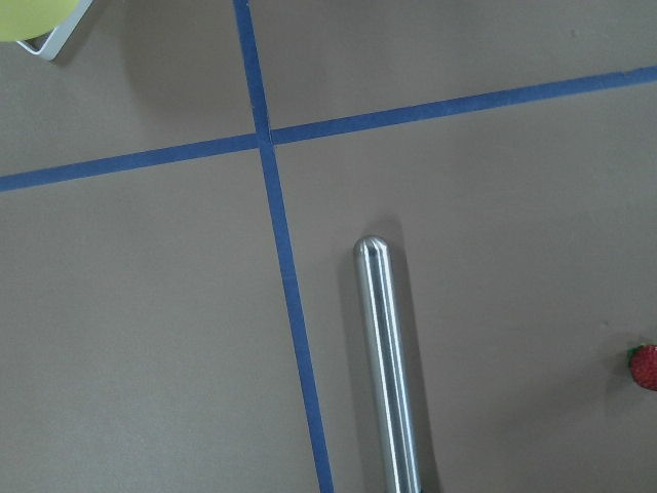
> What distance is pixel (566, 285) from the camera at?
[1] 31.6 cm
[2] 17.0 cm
[1]
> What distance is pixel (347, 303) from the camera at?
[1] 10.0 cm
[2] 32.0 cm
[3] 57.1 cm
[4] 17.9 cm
[2]
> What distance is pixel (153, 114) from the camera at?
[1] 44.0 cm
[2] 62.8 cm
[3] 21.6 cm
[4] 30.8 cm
[4]
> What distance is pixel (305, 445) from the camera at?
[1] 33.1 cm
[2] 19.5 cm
[1]
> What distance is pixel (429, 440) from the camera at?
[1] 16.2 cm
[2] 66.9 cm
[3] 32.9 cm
[3]
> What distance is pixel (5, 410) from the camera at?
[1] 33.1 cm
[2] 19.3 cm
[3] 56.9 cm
[1]
